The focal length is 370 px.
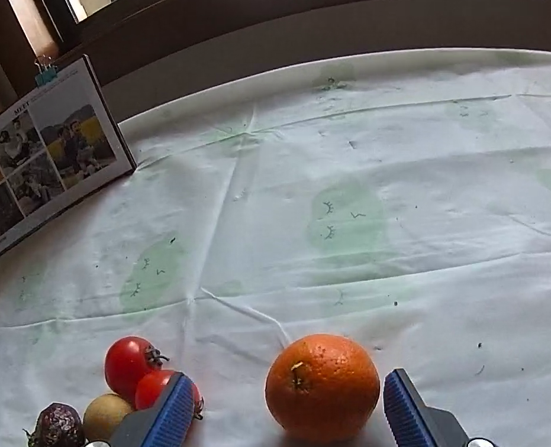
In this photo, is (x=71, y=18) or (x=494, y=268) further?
(x=71, y=18)

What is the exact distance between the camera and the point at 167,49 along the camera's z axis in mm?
656

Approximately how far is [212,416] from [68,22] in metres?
0.965

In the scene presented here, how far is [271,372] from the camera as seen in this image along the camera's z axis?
0.373 ft

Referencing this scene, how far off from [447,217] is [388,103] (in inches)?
6.34

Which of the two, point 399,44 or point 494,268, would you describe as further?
point 399,44

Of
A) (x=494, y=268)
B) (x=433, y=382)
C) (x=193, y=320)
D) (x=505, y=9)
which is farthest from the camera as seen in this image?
(x=505, y=9)

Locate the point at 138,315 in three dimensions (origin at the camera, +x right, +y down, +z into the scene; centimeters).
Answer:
(-8.0, 5.1, 19.8)

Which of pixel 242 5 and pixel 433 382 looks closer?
pixel 433 382

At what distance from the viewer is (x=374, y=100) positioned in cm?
31.8

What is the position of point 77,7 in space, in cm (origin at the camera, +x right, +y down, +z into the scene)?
(-51.8, -60.0, 74.3)

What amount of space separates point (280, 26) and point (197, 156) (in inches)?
16.51

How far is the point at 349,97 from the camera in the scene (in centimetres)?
33.6

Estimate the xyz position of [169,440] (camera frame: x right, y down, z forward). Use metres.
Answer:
(-0.030, 0.058, 0.084)

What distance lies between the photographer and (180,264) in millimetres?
220

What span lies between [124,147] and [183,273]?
0.213 metres

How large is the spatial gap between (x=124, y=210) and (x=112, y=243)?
4.4cm

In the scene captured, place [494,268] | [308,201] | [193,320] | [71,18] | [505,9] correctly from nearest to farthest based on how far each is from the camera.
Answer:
[494,268] < [193,320] < [308,201] < [505,9] < [71,18]

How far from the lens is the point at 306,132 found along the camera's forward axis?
30.3 centimetres

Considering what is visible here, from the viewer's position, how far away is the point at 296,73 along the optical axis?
15.08 inches

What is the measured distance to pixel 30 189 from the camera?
347 millimetres

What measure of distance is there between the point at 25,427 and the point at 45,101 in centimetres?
32.1

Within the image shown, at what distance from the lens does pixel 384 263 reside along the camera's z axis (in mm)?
173
